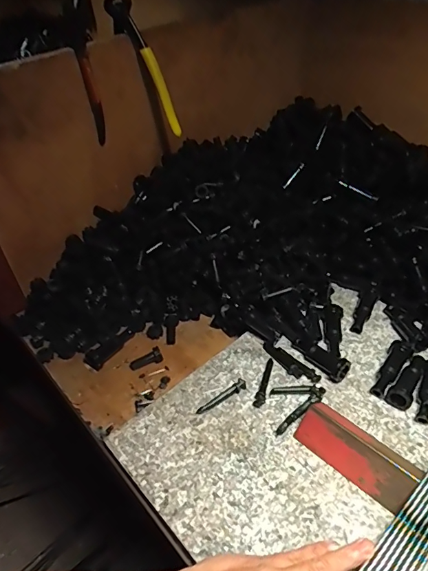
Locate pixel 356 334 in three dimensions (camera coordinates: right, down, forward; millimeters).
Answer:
(167, 57, 509)

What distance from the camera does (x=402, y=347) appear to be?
1.534ft

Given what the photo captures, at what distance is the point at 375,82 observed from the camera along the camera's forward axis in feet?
2.250

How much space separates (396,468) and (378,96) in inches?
22.26

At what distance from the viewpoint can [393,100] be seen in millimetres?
674

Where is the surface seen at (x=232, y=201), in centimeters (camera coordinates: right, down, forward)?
(2.5, -11.3, 58.3)

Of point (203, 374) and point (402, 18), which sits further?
point (402, 18)

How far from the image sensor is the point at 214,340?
1.805 ft

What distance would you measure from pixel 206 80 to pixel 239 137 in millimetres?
100

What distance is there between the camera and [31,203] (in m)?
0.565

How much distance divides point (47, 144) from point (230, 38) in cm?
34.1

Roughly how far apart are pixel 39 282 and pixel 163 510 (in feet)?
1.144

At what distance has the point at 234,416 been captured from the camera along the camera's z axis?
1.430 feet

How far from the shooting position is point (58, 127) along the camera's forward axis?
49.6 cm

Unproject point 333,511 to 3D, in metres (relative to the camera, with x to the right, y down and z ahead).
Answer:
(0.100, 0.190, 0.364)

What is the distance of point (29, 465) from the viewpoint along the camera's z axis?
126.4 cm

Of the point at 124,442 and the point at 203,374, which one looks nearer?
the point at 124,442

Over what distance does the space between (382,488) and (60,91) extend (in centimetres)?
50.4

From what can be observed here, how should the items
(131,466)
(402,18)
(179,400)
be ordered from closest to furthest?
(131,466)
(179,400)
(402,18)

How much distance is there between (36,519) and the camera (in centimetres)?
120.5

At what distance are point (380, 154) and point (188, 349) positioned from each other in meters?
0.398

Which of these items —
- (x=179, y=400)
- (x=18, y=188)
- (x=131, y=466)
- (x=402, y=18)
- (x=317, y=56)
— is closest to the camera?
(x=131, y=466)

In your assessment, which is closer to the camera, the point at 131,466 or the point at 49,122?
the point at 131,466
